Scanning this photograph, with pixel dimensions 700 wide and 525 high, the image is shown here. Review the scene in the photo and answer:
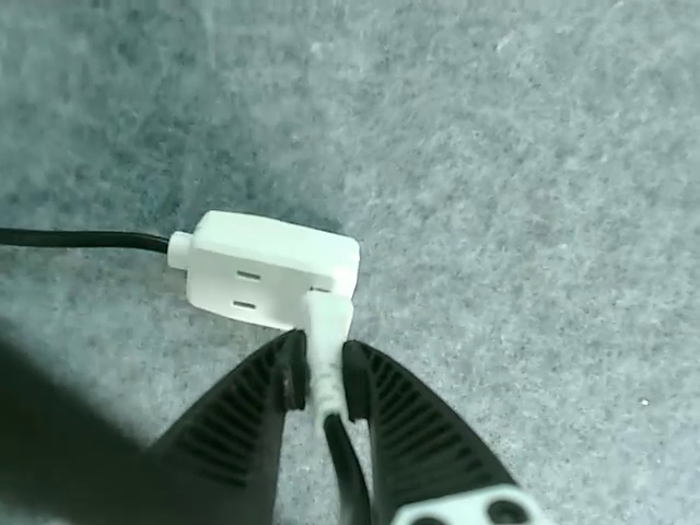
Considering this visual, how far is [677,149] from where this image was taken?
0.626 ft

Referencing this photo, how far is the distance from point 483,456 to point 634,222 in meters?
0.146

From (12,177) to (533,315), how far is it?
0.216 m

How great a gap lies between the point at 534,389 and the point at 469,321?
0.138 feet

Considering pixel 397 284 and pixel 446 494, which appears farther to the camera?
pixel 397 284

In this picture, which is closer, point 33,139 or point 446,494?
point 446,494

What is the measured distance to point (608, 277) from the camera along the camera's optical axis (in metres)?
0.201

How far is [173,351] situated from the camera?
0.209 meters

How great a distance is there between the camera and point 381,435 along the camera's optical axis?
9.6 cm

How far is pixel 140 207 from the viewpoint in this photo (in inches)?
7.77

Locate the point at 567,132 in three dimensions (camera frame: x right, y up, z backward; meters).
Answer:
(0.078, 0.050, -0.190)

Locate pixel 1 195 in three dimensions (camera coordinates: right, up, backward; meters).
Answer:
(-0.144, 0.027, -0.197)

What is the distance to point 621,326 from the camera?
205 millimetres

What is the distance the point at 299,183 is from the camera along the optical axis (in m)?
0.195

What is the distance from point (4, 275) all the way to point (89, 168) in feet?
0.178

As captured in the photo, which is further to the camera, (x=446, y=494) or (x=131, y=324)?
(x=131, y=324)

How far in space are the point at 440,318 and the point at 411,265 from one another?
26 mm

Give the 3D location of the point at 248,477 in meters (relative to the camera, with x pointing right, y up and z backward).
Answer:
(-0.020, -0.038, -0.087)

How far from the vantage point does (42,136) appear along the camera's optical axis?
19.1 centimetres

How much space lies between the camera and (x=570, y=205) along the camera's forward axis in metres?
0.195
